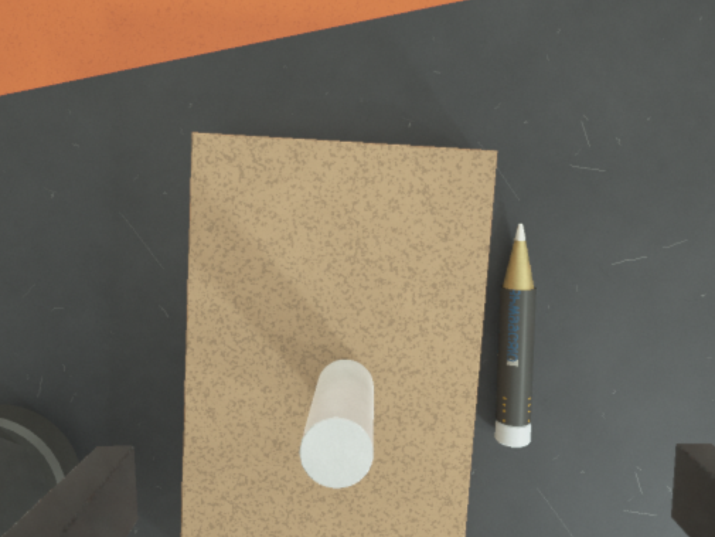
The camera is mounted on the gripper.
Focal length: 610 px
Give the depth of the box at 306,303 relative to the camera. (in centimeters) 28.5 cm.
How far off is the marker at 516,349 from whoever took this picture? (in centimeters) 32.2 cm.
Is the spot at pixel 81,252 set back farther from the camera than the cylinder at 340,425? Yes.
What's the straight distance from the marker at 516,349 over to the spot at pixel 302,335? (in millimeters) 116 mm.
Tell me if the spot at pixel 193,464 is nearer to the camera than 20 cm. No.
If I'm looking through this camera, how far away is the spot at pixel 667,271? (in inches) 13.1 in.
